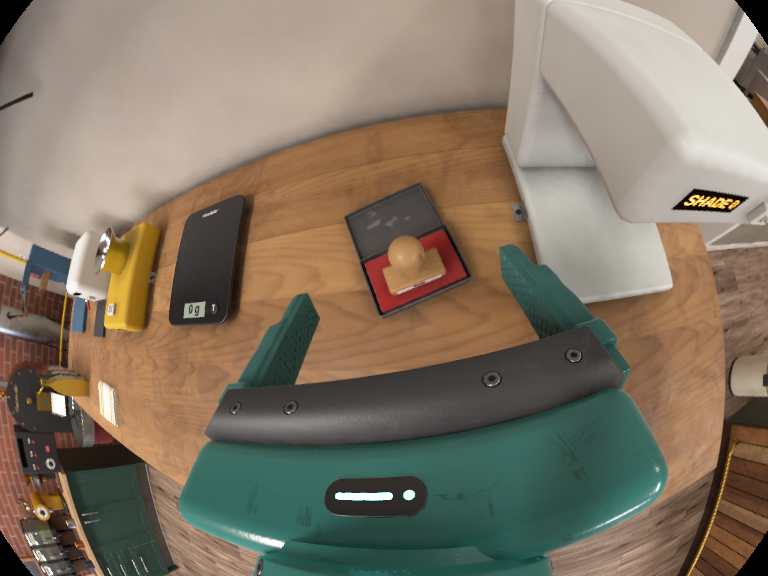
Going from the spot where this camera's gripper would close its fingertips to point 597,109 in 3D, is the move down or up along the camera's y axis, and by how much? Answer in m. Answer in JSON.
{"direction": "up", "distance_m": 0.103}

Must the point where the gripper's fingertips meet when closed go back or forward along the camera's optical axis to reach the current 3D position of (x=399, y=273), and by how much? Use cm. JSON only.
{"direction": "forward", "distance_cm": 13.1}

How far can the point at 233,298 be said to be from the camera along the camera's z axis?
0.37m

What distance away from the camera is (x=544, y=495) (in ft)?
0.10

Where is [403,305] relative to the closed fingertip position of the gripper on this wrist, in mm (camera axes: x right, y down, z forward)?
(10, 21, 147)

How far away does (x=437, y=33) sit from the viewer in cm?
23.6

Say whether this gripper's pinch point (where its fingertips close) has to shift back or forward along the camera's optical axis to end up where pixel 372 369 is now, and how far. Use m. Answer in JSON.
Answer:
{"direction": "forward", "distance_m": 0.144}

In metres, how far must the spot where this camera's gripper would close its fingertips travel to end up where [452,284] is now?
0.16

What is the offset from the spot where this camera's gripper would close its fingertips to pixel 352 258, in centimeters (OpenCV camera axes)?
(-5.0, -3.5, 18.4)

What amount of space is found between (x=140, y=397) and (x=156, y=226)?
0.40 m

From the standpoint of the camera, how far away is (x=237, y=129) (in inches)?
14.60

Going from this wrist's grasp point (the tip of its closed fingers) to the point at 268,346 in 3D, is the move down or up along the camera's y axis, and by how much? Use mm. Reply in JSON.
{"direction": "down", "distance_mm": 29}

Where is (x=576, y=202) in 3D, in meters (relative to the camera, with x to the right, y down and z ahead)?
(0.232, -0.103, 0.263)

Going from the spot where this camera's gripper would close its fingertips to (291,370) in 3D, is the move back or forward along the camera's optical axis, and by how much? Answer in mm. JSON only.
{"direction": "back", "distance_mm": 33}

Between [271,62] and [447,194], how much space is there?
0.31 metres

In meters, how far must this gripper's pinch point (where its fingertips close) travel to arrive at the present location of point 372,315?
0.17

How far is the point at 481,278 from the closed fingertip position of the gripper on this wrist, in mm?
170

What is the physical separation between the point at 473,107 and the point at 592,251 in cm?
29.1

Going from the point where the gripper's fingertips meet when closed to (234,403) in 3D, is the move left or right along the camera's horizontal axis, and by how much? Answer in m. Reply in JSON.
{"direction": "left", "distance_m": 0.057}

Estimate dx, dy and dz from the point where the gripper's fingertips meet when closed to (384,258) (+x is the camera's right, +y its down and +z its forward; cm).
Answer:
(-1.0, -3.2, 15.8)
